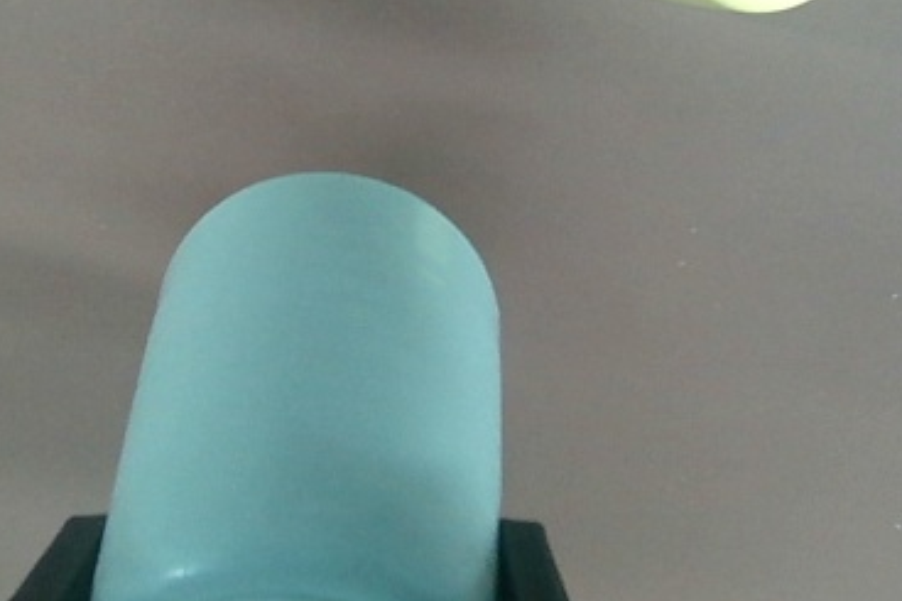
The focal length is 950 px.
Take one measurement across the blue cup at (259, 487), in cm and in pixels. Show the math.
Physical size ≈ 5.7 cm
Edges: (115, 484), (497, 494)
Size in the image = √((497 - 115)² + (494 - 484)²) = 382 px
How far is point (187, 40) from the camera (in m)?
0.363
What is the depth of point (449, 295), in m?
0.169
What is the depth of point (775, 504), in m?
0.428
